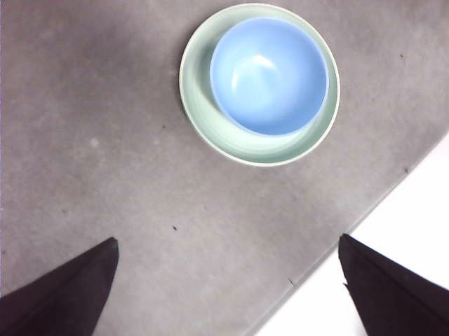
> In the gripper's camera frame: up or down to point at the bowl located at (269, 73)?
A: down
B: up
B
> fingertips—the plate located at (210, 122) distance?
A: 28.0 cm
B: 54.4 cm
A
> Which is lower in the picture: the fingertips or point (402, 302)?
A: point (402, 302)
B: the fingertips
A
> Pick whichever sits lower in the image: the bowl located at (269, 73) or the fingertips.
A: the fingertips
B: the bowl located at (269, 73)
A
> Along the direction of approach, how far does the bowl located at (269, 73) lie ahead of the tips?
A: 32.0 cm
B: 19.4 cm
A
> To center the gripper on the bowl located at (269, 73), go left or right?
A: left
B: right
B
